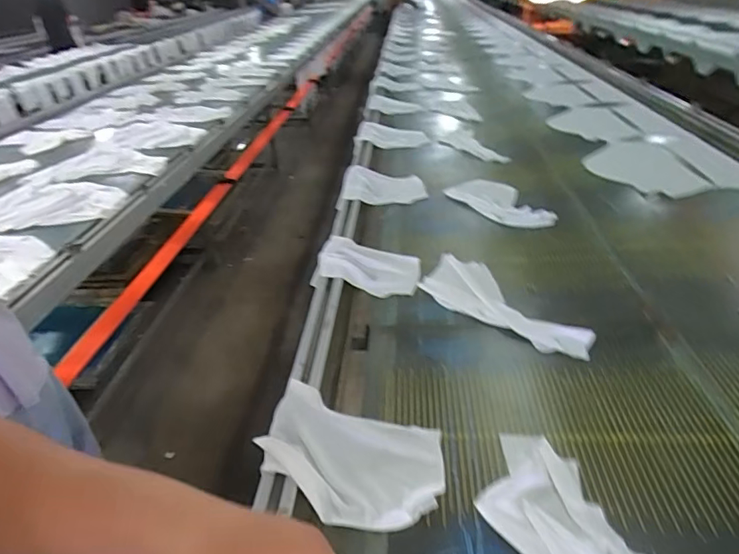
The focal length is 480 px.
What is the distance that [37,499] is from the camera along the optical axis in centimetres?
28.5

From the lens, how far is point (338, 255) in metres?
1.119

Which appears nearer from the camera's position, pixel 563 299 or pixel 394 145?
pixel 563 299

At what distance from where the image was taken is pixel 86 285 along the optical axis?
228.6 centimetres

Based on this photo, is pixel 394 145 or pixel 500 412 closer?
pixel 500 412

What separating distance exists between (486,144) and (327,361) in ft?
5.435

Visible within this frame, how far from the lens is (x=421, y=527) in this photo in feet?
1.968

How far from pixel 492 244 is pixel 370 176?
512mm

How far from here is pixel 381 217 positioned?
1.422 meters

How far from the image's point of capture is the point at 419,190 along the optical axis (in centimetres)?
149.6

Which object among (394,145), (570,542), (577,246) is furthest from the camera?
(394,145)

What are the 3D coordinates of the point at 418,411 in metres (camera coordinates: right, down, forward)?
(0.077, 0.210, 0.753)

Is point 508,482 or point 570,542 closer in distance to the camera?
point 570,542

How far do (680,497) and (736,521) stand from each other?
0.189ft

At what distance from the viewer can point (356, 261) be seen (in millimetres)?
1114

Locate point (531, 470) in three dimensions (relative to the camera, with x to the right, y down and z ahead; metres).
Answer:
(0.218, 0.261, 0.650)

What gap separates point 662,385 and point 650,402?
49mm

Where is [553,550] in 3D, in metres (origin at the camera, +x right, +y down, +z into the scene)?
(0.215, 0.319, 0.564)

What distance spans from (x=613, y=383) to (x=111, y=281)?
2211 mm

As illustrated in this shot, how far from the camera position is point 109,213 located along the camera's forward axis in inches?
60.33

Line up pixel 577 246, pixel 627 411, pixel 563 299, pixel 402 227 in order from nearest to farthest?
pixel 627 411, pixel 563 299, pixel 577 246, pixel 402 227

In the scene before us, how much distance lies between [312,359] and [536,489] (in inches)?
16.22

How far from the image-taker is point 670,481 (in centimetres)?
64.3
